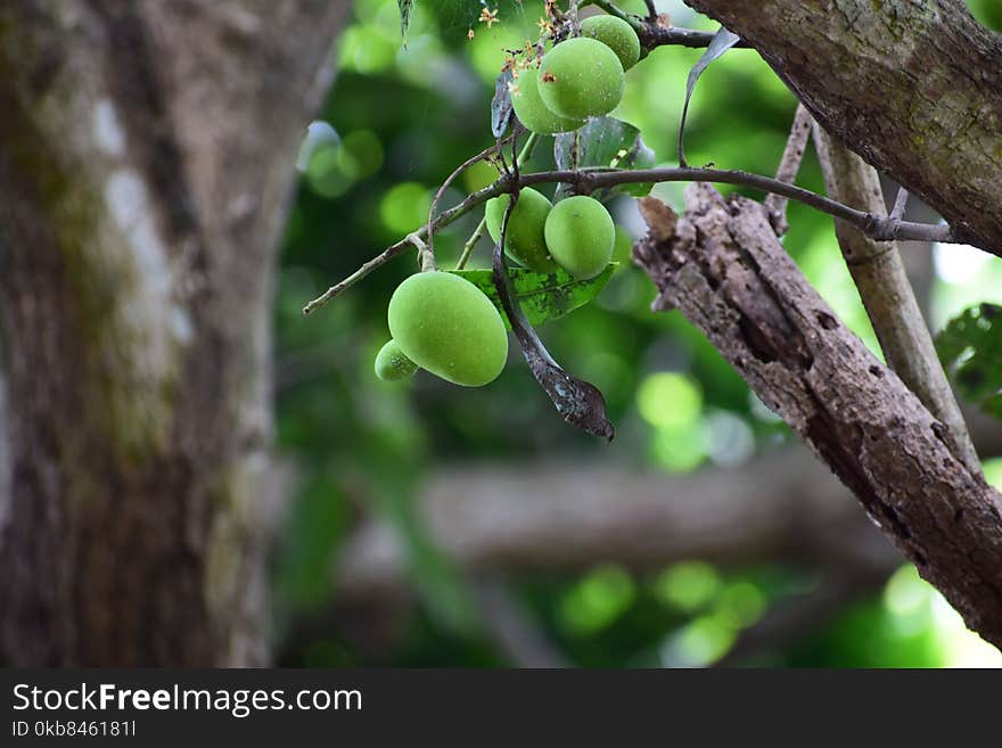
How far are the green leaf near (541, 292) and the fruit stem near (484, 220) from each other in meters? 0.044 meters
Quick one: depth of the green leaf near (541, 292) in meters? 0.651 meters
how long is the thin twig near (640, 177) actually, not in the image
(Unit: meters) 0.213 meters
